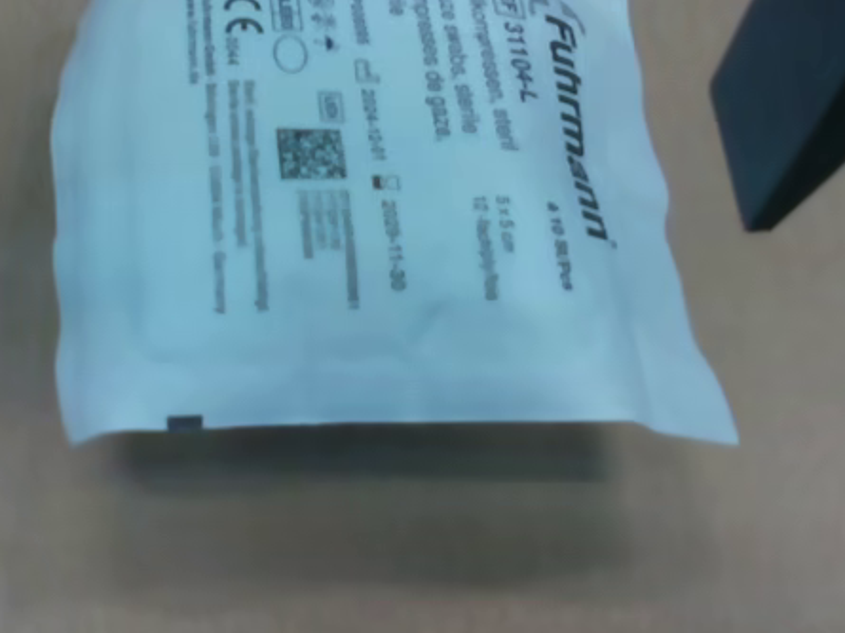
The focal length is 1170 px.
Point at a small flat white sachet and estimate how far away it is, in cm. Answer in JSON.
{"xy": [375, 204], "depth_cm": 14.2}
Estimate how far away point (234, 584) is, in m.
0.15
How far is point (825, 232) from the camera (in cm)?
18.8
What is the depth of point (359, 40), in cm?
15.5
